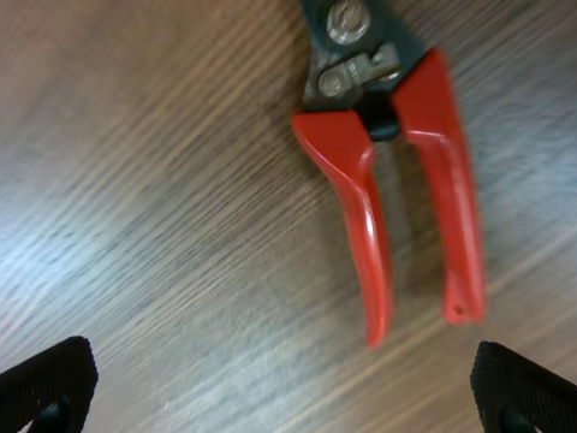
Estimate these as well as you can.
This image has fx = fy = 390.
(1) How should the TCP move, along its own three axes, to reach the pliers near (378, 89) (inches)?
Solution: right by 1.2, up by 2.2 and forward by 2.3
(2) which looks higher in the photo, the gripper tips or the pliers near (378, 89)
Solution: the pliers near (378, 89)
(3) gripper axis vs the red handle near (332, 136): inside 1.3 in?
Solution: no
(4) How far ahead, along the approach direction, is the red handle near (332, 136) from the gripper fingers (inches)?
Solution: 2.2
